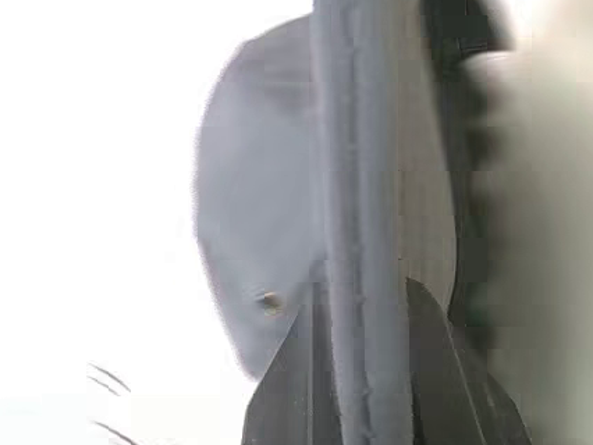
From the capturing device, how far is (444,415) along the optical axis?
0.065m

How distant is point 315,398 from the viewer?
0.067 meters

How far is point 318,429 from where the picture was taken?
0.064 m

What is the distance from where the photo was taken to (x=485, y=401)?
6.7cm
